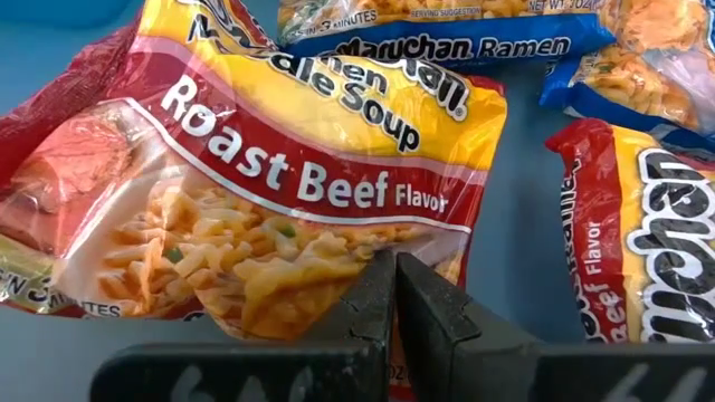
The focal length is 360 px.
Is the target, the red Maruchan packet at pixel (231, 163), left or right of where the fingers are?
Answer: Going by the photo, left.
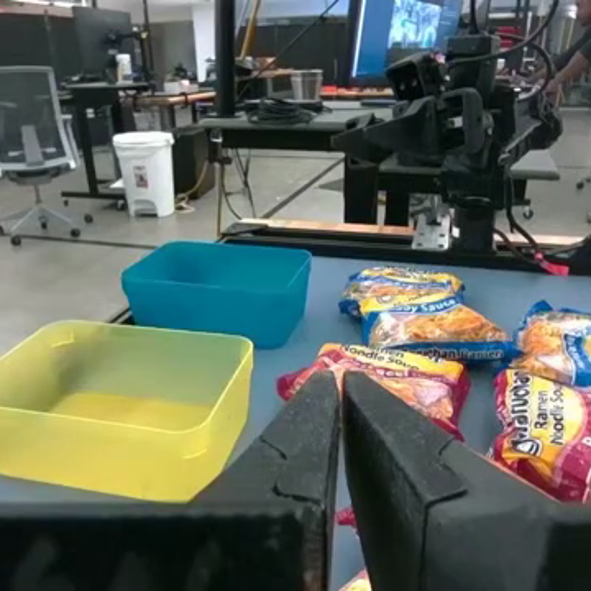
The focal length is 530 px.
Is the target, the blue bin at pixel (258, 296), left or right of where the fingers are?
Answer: Going by the photo, left.
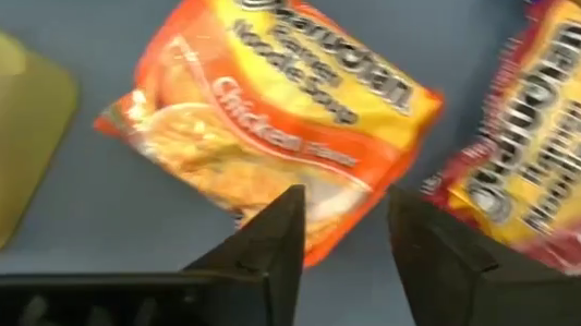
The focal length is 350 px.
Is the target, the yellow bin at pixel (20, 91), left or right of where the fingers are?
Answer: Going by the photo, left.
